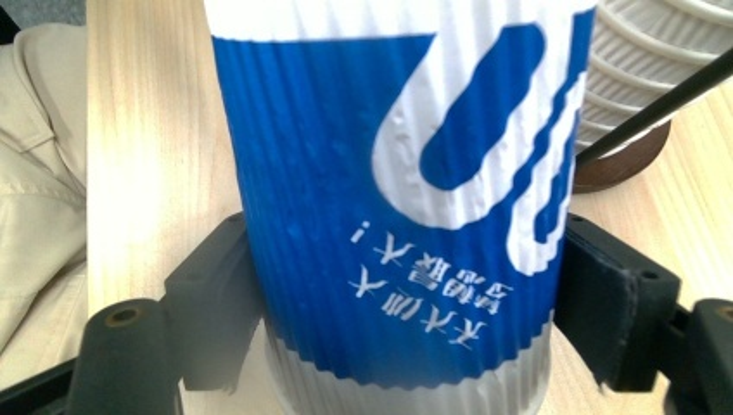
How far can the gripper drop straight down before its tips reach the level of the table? 7.5 centimeters
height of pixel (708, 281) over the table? 0.0 centimeters
